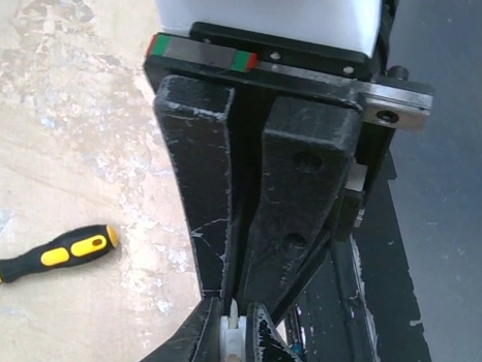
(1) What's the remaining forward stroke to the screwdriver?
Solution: approx. 16.5 centimeters
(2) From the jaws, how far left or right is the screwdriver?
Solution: 13.7 centimeters left
